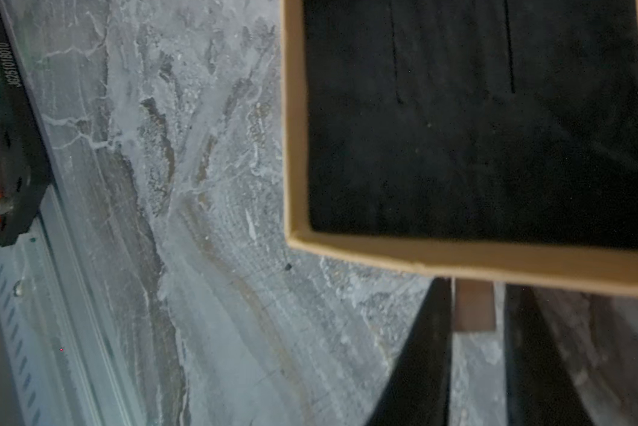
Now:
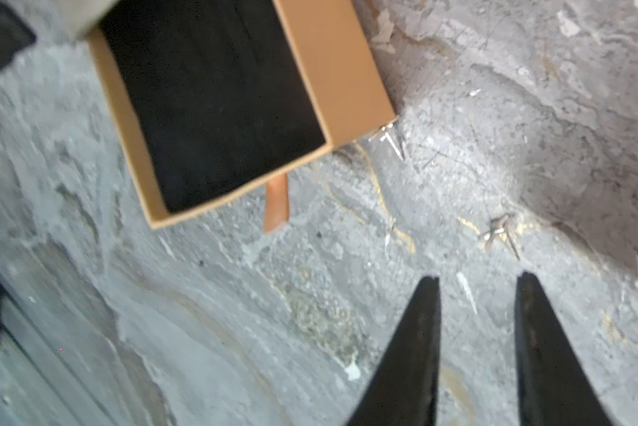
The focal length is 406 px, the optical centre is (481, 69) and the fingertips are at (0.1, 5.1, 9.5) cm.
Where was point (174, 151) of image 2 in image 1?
[341, 152]
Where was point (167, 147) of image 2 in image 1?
[334, 142]
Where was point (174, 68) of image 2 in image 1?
[379, 45]
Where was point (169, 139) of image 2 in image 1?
[341, 134]
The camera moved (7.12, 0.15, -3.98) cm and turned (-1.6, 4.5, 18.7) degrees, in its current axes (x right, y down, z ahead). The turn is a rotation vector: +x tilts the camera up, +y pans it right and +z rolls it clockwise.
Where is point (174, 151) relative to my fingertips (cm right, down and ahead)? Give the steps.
In image 1: (341, 152)
Lens distortion: small
Without the rotation = (341, 152) rotated by (1.6, -4.5, -18.7) degrees = (339, 189)
Disparity in x = 339 - 174 = 165 px
Pixels from centre = 339 - 481 = -142 px
Depth = (focal length · move right - pixels from centre · move ahead) / disparity = (406 · 7.12 - (-142) · (-3.98)) / 165 = (2890.72 - 565.16) / 165 = 2325.56 / 165 = 14.1 cm
Right of the camera ≈ -10.7 cm
Down from the camera ≈ 2.7 cm
Offset = (right, down, depth) - fingertips = (-10.7, 2.7, 14.1) - (0.1, 5.1, 9.5) = (-10.8, -2.4, 4.6) cm
Is that point where the fingertips would close? no
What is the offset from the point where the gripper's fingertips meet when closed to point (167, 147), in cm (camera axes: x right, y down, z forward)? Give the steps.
In image 1: (334, 142)
Lens distortion: small
Without the rotation = (334, 142) rotated by (1.6, -4.5, -18.7) degrees = (329, 182)
Disparity in x = 329 - 167 = 162 px
Pixels from centre = 329 - 481 = -152 px
Depth = (focal length · move right - pixels from centre · move ahead) / disparity = (406 · 7.12 - (-152) · (-3.98)) / 162 = (2890.72 - 604.96) / 162 = 2285.76 / 162 = 14.1 cm
Right of the camera ≈ -10.9 cm
Down from the camera ≈ 2.5 cm
Offset = (right, down, depth) - fingertips = (-10.9, 2.5, 14.1) - (0.1, 5.1, 9.5) = (-11.0, -2.6, 4.6) cm
Is that point where the fingertips would close? no
